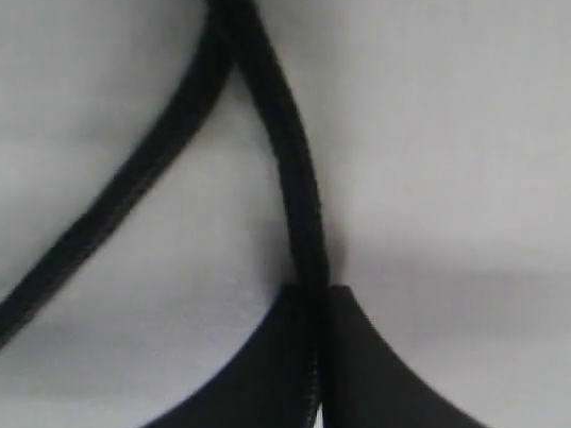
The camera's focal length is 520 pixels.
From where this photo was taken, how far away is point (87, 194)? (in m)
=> Somewhere near 0.092 m.
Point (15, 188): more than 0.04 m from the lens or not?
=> yes
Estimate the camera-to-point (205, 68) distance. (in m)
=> The camera is 0.084 m from point (205, 68).
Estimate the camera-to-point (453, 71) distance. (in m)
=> Approximately 0.091 m.
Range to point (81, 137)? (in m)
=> Point (81, 137) sits about 0.086 m away.
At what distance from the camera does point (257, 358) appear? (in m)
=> Roughly 0.084 m from the viewpoint.
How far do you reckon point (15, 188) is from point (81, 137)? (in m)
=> Around 0.015 m.
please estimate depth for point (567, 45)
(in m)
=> I'd estimate 0.093 m.
